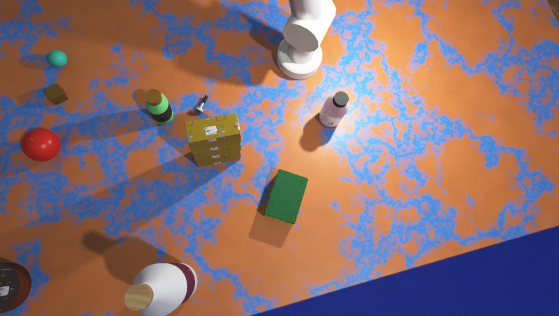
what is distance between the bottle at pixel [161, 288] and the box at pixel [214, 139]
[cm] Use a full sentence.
The distance from the bottle at pixel [161, 288] to the box at pixel [214, 139] is 25.4 cm.
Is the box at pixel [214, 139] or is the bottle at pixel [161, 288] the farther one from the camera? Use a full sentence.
Of the box at pixel [214, 139] and the bottle at pixel [161, 288], the one farther from the camera is the box.
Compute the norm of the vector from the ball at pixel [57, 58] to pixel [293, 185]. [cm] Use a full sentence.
The straight-line distance between the ball at pixel [57, 58] and pixel [293, 185] is 56.5 cm.
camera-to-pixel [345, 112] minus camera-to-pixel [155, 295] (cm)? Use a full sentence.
Relative to pixel [155, 295], pixel [345, 112] is further back by 29.7 cm.
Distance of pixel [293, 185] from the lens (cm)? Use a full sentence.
The estimated depth of pixel [293, 185] from the camera is 77.3 cm.
